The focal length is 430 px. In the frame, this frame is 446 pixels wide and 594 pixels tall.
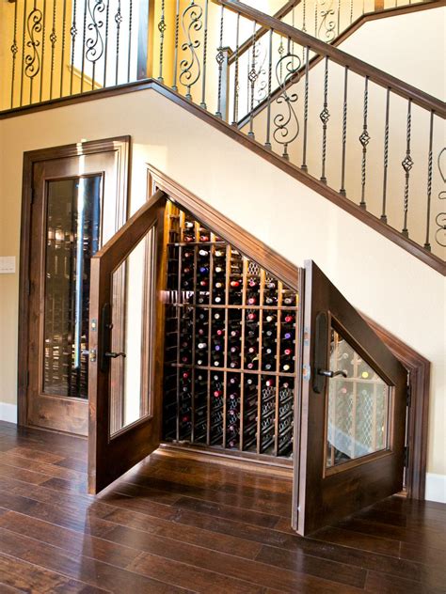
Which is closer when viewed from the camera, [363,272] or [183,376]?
[363,272]

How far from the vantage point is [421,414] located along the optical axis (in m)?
2.49

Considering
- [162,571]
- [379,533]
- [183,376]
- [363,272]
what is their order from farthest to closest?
[183,376] > [363,272] > [379,533] > [162,571]

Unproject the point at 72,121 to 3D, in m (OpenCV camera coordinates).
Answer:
(-1.19, -1.39, 3.44)

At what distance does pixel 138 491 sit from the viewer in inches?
98.5

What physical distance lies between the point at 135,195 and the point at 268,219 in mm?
1048

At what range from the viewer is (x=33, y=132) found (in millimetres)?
3623

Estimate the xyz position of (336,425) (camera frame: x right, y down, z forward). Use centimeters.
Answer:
(59, 67, 225)

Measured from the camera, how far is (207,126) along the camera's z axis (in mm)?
2938

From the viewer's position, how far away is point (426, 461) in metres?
2.48

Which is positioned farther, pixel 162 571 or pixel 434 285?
pixel 434 285

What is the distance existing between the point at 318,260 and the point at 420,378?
2.95ft

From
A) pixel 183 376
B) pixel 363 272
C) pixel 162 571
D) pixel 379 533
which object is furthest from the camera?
pixel 183 376

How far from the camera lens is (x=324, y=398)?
2.11 metres

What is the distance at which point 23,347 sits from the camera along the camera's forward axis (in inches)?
142

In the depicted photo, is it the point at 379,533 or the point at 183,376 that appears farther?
the point at 183,376

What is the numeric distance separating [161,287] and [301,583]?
75.5 inches

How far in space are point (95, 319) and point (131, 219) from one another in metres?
0.69

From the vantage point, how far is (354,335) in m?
2.25

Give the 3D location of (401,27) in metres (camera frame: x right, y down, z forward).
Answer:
(1.54, -2.33, 3.73)

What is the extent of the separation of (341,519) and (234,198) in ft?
6.47

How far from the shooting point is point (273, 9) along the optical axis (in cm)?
518

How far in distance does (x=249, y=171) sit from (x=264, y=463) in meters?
1.93
